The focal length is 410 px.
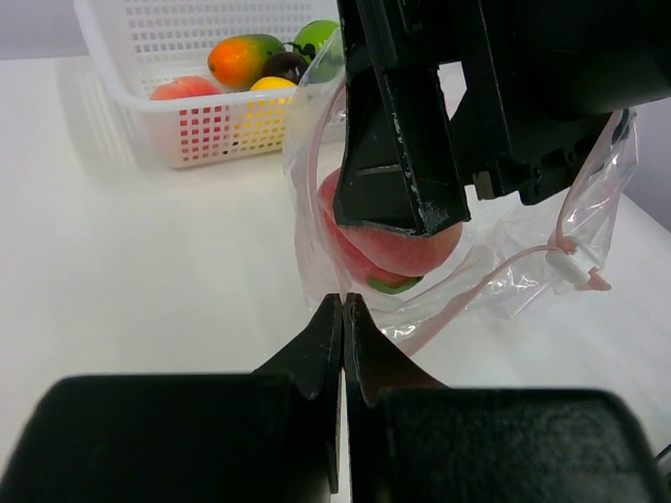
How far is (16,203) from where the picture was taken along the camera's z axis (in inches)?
14.66

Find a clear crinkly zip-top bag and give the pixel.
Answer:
(524, 272)

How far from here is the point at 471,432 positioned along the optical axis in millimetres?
31

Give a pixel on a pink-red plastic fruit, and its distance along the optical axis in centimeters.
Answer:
[404,257], 19.7 centimeters

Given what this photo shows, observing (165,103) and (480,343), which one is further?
(480,343)

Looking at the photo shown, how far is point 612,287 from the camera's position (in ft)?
1.47

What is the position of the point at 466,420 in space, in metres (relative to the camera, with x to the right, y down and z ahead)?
(0.010, 0.013, 0.032)

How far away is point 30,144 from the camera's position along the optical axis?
0.42 meters

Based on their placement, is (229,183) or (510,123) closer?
(510,123)

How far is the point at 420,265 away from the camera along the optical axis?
199 millimetres

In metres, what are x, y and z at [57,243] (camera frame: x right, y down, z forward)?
(-0.249, -0.008, 0.355)

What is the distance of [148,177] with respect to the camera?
424 mm

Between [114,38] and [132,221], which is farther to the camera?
[114,38]

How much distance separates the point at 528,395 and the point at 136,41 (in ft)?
2.01

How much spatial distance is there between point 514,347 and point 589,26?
328 millimetres

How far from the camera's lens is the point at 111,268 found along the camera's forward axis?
0.35 metres

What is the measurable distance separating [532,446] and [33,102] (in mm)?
598

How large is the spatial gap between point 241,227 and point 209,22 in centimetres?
31.8

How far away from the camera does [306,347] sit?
0.312 feet
